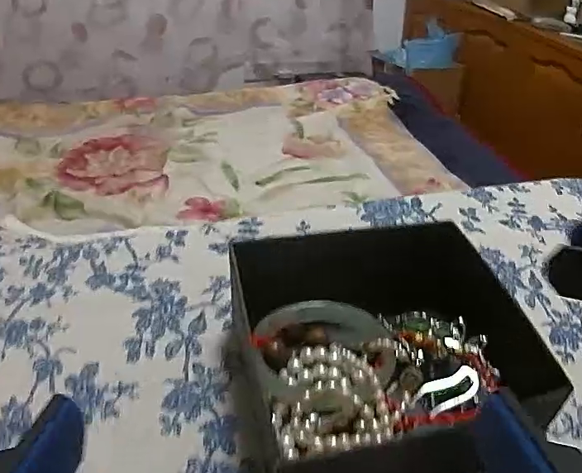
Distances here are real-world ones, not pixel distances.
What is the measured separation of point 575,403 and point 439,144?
1010mm

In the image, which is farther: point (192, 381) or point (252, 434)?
point (192, 381)

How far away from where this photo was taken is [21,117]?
1178 mm

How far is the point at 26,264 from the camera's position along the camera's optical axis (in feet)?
1.05

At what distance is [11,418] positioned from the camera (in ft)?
0.72

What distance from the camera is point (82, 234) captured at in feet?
2.68

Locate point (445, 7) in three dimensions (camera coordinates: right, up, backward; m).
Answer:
(0.643, 0.960, -1.902)

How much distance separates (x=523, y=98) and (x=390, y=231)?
1599mm

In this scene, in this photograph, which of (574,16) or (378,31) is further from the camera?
(378,31)

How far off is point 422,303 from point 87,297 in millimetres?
206

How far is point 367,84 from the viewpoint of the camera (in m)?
1.46

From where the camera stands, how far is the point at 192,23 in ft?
6.25

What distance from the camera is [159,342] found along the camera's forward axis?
0.895 feet

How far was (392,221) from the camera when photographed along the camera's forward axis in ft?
1.26

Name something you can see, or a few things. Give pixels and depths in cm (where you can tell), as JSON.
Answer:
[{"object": "grey bangle", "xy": [326, 315]}, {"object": "bed", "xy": [159, 165], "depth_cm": 103.9}, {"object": "open black box", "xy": [399, 355], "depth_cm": 23.6}]

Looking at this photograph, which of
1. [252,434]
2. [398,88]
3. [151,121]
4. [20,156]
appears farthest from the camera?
[398,88]

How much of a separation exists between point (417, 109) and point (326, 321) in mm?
1179

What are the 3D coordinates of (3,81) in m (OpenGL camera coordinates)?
(-1.144, 0.632, -1.737)
